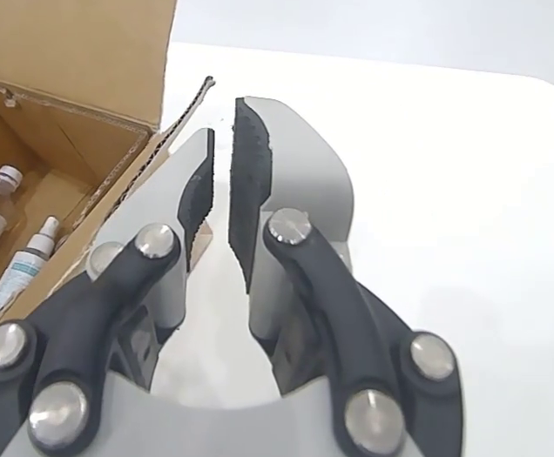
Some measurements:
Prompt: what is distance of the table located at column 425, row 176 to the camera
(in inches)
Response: Looks like 17.2 in.

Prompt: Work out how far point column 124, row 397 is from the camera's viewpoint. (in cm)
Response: Close to 6.5 cm.

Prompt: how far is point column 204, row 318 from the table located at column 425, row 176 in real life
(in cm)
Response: Best guess: 25.7 cm.

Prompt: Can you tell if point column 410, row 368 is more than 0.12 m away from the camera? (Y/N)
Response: N

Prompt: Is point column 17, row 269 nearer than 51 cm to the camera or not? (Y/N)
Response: Y

